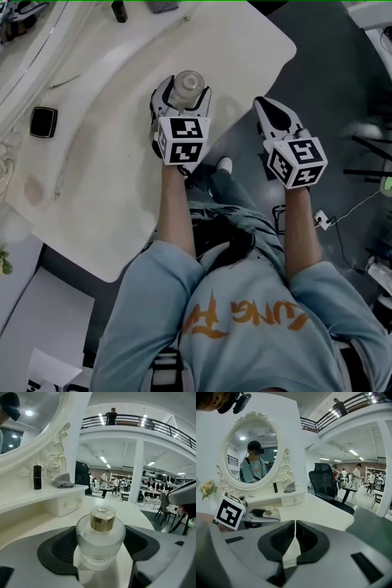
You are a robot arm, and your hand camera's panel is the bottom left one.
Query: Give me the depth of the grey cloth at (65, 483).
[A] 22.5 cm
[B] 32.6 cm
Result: [A]
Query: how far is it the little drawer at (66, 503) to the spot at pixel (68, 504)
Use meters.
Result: 0.007 m.
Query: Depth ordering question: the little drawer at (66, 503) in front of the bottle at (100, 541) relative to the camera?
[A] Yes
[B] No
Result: [B]
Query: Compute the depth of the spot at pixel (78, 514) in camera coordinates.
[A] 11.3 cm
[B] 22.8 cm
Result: [B]
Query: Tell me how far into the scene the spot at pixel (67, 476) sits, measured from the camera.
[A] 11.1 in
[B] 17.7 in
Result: [A]
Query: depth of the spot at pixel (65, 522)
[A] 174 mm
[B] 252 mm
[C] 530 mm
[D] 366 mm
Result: [A]
